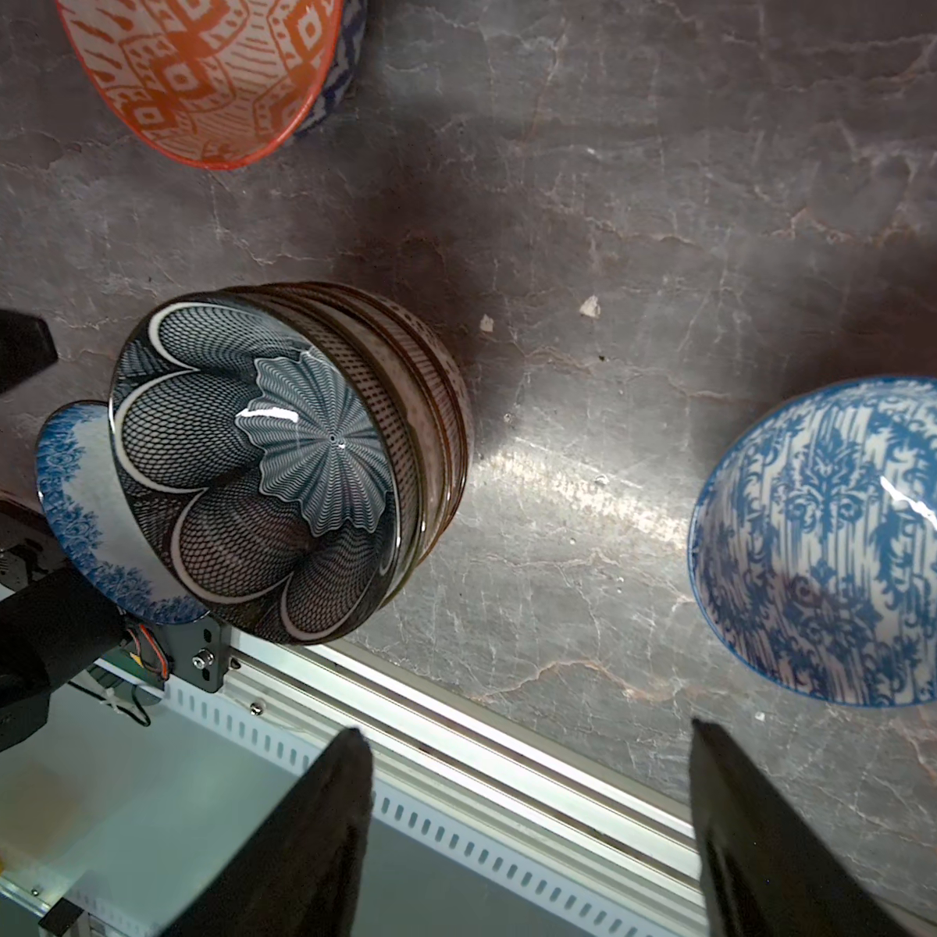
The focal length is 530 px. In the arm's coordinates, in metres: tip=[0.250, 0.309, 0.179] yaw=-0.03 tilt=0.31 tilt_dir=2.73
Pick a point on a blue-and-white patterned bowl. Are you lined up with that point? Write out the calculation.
Blue-and-white patterned bowl: pixel (893, 535)
Where the gripper would land: (627, 449)
Offset right in the picture: about 0.111 m
Offset up in the picture: about -0.020 m
Picture right, in the arm's axes = (cos(yaw), sin(yaw)) = (cos(-0.03), sin(-0.03)) = (1.000, -0.030)
Picture up, in the arm's axes = (-sin(yaw), cos(yaw)) = (0.030, 1.000)
Move = offset right * picture right + offset up * picture up = 0.111 * (1.000, -0.030) + (-0.020) * (0.030, 1.000) = (0.110, -0.023) m
Goal = tip + move = (0.250, 0.309) + (0.110, -0.023) = (0.360, 0.286) m
Distance to move = sqrt(0.110^2 + (-0.023)^2) = 0.112 m
Lined up (within 0.02 m)? 0.112 >= 0.02, so no
